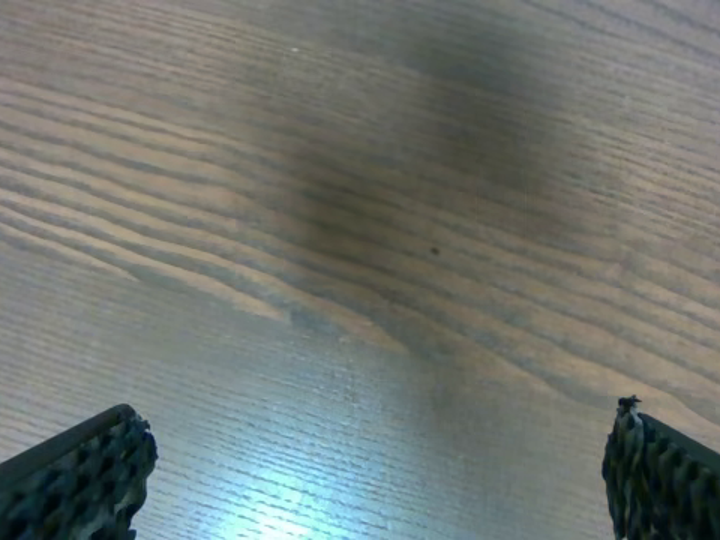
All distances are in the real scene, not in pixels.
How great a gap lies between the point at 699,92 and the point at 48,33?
34.3 cm

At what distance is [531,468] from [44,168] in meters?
0.279

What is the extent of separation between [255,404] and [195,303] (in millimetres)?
56

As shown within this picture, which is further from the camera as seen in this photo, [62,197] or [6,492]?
[62,197]

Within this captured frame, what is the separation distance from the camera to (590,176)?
242mm

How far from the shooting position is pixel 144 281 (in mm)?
240

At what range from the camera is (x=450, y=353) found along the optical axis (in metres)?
0.232

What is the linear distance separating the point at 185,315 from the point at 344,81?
0.465 ft

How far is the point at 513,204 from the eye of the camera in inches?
9.49

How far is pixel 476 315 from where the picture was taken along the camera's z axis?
0.234 metres

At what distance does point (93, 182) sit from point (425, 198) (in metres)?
0.165

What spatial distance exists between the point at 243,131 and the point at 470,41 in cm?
12.7

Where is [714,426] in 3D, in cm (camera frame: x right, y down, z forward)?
(17.1, 7.6, 22.4)

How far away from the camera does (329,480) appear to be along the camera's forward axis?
0.740 ft

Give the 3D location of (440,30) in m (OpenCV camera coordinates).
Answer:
(0.043, -0.126, 0.255)

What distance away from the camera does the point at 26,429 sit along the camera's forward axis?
23.2 centimetres

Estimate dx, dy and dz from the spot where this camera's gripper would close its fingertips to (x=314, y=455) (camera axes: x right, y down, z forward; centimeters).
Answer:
(-2.5, 5.2, 13.2)

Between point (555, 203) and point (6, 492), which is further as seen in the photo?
point (555, 203)

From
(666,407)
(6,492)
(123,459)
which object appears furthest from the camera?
(666,407)

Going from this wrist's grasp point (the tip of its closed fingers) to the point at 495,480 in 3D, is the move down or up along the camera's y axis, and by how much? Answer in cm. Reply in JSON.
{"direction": "down", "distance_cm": 6.5}

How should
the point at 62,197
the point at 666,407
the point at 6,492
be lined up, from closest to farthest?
the point at 6,492 → the point at 666,407 → the point at 62,197

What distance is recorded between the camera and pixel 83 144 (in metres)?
0.250

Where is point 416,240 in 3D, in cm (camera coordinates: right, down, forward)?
(2.8, -1.4, 24.0)

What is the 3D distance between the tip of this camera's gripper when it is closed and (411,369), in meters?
0.139

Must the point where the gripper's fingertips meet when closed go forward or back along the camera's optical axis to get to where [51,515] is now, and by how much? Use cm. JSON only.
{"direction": "back", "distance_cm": 2.3}

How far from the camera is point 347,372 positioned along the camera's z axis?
0.232 metres

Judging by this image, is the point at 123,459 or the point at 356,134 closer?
the point at 123,459
